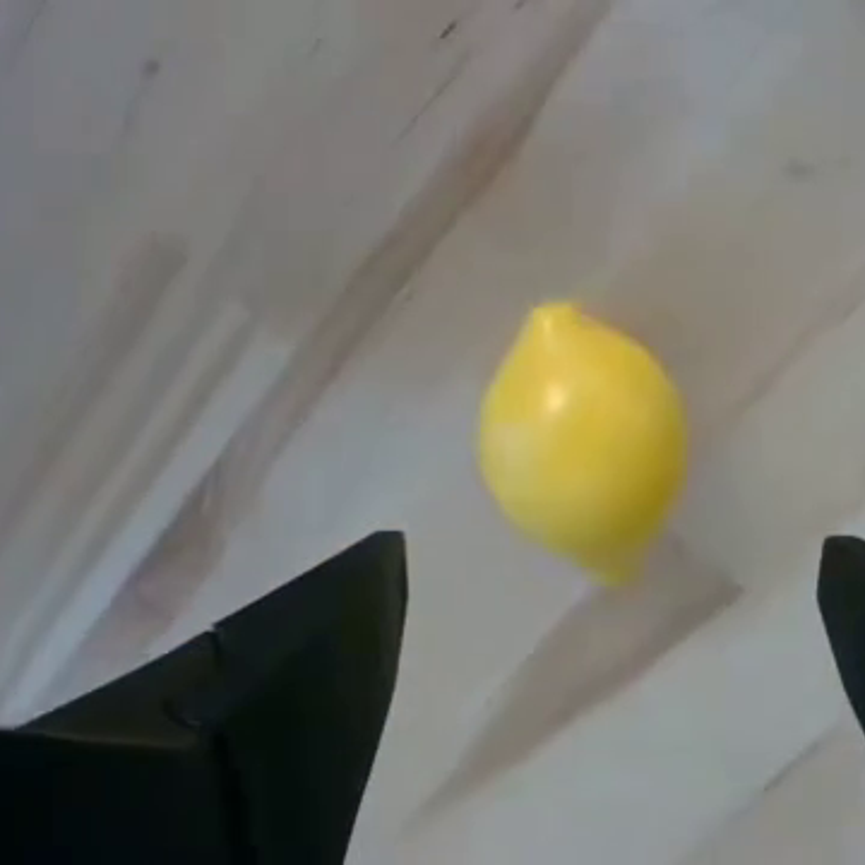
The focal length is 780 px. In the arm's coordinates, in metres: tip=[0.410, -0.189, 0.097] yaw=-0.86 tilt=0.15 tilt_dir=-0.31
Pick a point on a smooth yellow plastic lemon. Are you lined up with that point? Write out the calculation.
Smooth yellow plastic lemon: pixel (582, 443)
Where the gripper would land: (564, 484)
Gap right in the picture ≈ 0.004 m
Gap up in the picture ≈ 0.007 m
Picture right, in the arm's axes = (cos(yaw), sin(yaw)) = (cos(-0.86), sin(-0.86)) = (0.652, -0.758)
Picture up, in the arm's axes = (-sin(yaw), cos(yaw)) = (0.758, 0.652)
Move = gap right × picture right + gap up × picture up = 0.004 × (0.652, -0.758) + 0.007 × (0.758, 0.652) = (0.008, 0.002) m
New position = tip + move = (0.410, -0.189) + (0.008, 0.002) = (0.418, -0.187) m
Distance to move = √(0.008² + 0.002²) = 0.008 m
Lined up (within 0.02 m)? 0.008 < 0.02, so yes
